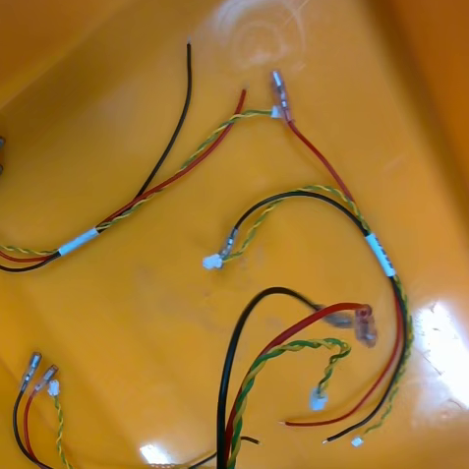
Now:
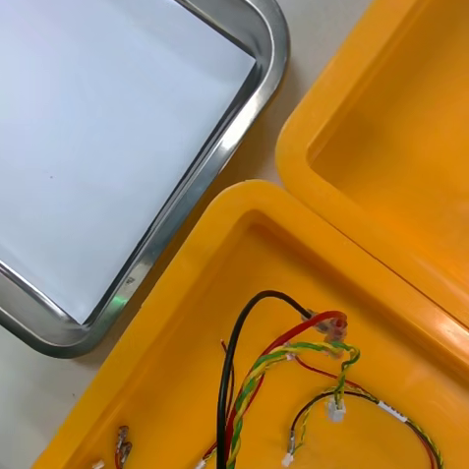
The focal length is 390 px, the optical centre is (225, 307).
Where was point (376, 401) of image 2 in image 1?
[366, 232]
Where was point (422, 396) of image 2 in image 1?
[429, 250]
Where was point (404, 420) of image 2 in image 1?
[390, 274]
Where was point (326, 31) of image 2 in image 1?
out of view
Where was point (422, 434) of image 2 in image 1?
[403, 303]
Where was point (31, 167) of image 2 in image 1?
out of view
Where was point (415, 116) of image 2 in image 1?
out of view
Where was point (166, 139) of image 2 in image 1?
out of view
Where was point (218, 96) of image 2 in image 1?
out of view
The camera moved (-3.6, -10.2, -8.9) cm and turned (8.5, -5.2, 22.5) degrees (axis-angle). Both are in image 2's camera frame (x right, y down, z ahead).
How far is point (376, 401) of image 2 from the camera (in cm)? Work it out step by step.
Match in image 1: (366, 232)
Lens distortion: small
Without the rotation = (366, 232) rotated by (-8.5, 5.2, -22.5) degrees = (373, 233)
Parallax in y = 233 - 401 = -168 px
Pixels from centre = 233 - 307 = -74 px
Depth = (focal length × move down - pixels from centre × move ahead) / parallax = (390 × (-10.2) - (-74) × (-8.9)) / (-168) = (-3978 - 658.6) / (-168) = -4636.6 / (-168) = 27.6 cm
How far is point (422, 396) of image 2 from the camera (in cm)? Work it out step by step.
Match in image 1: (429, 250)
Lens distortion: small
Without the rotation = (429, 250) rotated by (-8.5, 5.2, -22.5) degrees = (442, 223)
Parallax in y = 223 - 396 = -173 px
Pixels from centre = 223 - 307 = -84 px
Depth = (focal length × move down - pixels from centre × move ahead) / parallax = (390 × (-10.2) - (-84) × (-8.9)) / (-173) = (-3978 - 747.6) / (-173) = -4725.6 / (-173) = 27.3 cm
